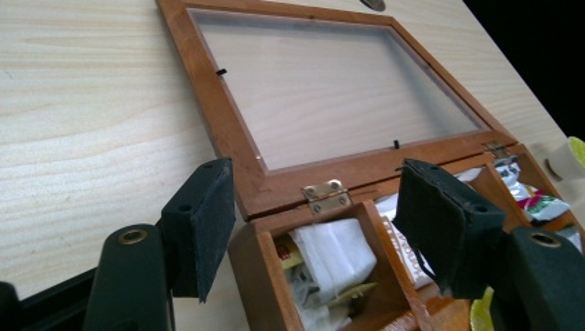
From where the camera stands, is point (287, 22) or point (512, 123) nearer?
point (287, 22)

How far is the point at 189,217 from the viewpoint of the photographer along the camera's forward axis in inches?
2.64

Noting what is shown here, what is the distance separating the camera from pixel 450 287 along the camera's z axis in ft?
0.24

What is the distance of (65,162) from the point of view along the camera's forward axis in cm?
15.7

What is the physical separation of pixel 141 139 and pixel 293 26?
0.593 ft

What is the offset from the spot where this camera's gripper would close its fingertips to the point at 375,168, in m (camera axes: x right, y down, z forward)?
(0.039, -0.004, 0.064)

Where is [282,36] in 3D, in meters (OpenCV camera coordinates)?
(-0.008, -0.118, 0.273)

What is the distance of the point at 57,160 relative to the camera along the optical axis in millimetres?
156

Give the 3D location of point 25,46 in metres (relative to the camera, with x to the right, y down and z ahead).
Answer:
(-0.156, -0.070, 0.174)

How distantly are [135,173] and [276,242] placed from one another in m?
0.09

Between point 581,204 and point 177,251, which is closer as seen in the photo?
point 177,251

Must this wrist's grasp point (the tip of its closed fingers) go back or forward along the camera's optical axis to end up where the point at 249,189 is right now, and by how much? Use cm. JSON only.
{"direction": "forward", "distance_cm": 2.7}

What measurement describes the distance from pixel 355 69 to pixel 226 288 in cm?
23.3

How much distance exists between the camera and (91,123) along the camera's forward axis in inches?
6.72

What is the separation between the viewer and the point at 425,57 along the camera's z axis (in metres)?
0.31

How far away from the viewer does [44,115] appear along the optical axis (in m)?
0.16

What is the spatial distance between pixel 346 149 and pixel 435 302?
0.417ft

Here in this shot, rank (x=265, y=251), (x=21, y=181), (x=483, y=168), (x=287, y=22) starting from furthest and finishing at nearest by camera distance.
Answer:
1. (x=287, y=22)
2. (x=483, y=168)
3. (x=21, y=181)
4. (x=265, y=251)

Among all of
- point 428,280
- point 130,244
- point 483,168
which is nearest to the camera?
point 130,244

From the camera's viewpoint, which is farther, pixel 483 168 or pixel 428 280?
pixel 483 168

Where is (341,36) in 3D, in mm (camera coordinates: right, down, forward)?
(53, -136, 314)

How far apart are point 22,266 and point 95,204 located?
0.123ft

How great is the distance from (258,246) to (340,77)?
0.20 metres

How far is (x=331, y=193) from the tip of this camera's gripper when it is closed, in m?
0.04

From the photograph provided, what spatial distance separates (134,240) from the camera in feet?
0.21

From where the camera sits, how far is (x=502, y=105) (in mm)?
397

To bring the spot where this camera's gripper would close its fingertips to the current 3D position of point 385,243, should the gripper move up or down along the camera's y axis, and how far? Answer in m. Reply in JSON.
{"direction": "down", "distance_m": 0.033}
